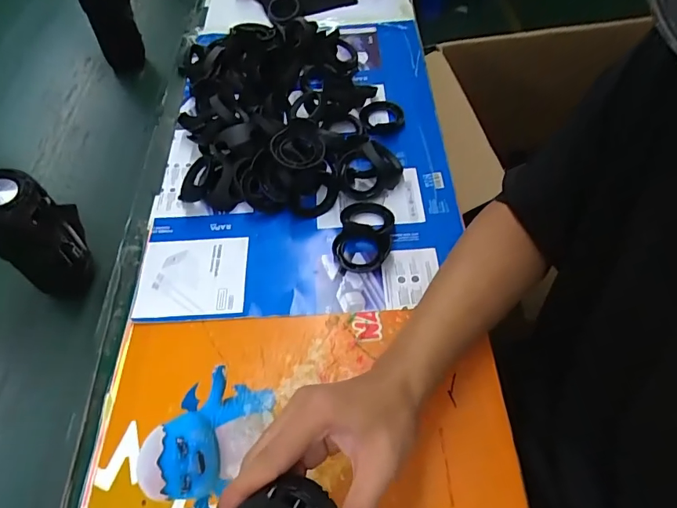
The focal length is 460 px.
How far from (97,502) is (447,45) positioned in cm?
86.5

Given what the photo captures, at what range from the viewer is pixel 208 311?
0.496m

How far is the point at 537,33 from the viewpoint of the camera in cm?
91.7

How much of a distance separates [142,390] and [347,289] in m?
0.229

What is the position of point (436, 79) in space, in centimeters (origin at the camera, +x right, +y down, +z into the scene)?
(18.5, -33.0, 87.5)

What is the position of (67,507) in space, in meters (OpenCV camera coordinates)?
(-0.232, 0.218, 0.396)

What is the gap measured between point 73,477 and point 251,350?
18.8 centimetres

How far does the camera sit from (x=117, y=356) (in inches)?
18.85

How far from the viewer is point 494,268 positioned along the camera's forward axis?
1.384 ft

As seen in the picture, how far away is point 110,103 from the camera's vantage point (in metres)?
0.792

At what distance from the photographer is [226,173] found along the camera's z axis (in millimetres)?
562

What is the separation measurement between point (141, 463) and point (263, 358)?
0.140 metres

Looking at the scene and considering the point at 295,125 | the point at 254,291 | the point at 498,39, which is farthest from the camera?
the point at 498,39

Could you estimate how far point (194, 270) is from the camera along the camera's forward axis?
1.716 ft

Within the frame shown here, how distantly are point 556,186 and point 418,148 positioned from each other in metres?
0.252

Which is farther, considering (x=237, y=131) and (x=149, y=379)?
(x=237, y=131)

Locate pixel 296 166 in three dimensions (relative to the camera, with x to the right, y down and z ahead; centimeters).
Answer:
(-4.8, -10.0, 52.9)

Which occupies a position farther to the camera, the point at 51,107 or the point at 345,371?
the point at 51,107

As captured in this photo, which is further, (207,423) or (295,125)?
(295,125)

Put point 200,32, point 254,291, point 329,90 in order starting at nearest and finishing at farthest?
1. point 254,291
2. point 329,90
3. point 200,32

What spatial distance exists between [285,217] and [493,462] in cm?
33.7

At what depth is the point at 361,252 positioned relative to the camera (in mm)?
531

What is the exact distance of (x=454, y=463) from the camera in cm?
40.0
